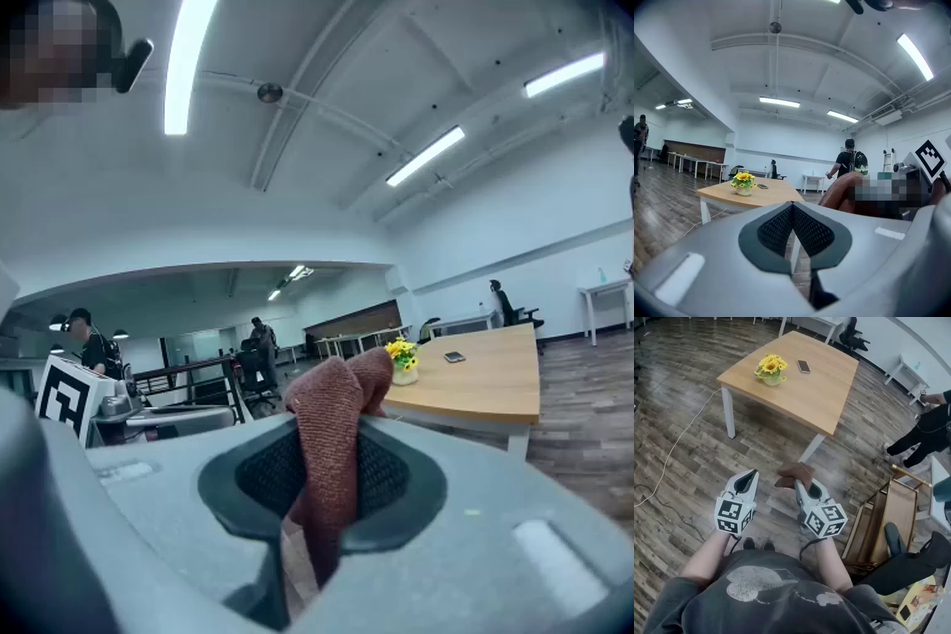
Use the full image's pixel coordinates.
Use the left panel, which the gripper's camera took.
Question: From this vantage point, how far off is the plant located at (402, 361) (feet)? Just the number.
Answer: 2.1

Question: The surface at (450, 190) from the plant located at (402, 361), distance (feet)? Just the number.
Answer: 12.2

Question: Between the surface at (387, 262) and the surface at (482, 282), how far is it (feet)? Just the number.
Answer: 6.1

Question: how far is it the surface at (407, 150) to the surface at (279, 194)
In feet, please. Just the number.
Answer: 6.6

